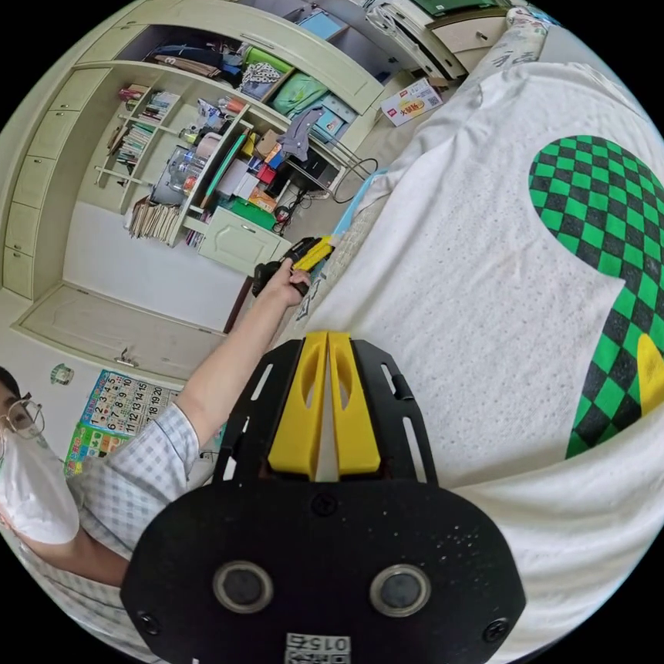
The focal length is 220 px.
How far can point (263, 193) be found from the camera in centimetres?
186.6

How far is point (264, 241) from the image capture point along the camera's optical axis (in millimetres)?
1894

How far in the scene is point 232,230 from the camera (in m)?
1.69

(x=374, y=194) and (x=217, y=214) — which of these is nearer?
(x=374, y=194)

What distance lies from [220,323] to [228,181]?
179.3 centimetres

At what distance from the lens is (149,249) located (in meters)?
1.81

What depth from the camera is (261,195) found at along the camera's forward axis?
186.6 centimetres

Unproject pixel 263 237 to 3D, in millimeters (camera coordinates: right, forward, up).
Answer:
(-639, 1863, 888)

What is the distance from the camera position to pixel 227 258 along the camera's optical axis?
1816 mm

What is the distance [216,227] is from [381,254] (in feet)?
6.39

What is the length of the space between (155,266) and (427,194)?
112.28 inches

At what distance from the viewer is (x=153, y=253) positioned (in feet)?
6.10

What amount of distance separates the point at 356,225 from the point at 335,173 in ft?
6.20

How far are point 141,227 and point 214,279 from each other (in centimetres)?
112.8

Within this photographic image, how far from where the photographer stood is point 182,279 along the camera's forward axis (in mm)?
2184

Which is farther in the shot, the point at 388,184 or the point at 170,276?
the point at 170,276

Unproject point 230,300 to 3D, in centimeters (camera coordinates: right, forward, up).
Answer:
(-132.1, 260.6, 41.7)

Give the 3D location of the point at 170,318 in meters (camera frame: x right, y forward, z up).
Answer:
(-2.103, 2.348, 0.183)

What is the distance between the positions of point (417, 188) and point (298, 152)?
4.510ft

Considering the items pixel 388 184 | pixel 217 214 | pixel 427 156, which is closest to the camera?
pixel 427 156

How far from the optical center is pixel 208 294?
7.998ft

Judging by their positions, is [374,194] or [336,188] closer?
[374,194]

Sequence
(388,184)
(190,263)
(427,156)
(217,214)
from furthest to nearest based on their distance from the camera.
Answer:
(190,263), (217,214), (388,184), (427,156)
